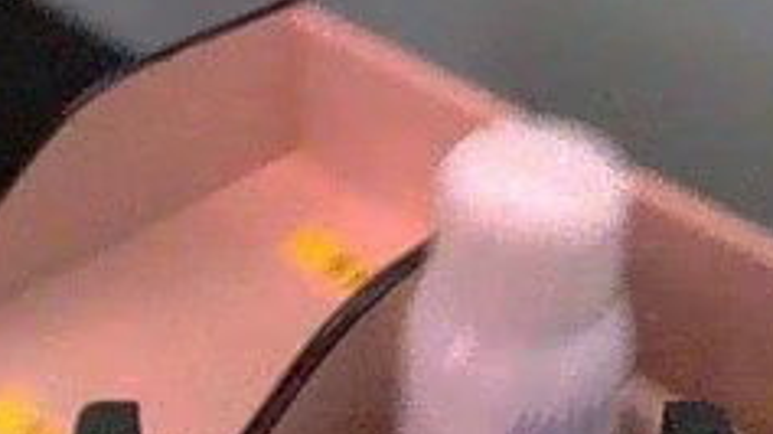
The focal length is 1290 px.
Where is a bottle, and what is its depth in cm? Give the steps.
Pixel: (520, 321)
Edge pixels: (402, 362), (617, 399)
Size in the image = √((617 - 402)² + (399 - 362)²) = 218 px
True size ≈ 4.2 cm
Depth = focal length × true size / size in the image = 1290 × 4.2 / 218 = 24.9 cm
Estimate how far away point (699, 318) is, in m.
0.321
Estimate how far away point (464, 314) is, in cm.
23.6
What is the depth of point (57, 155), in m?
0.357
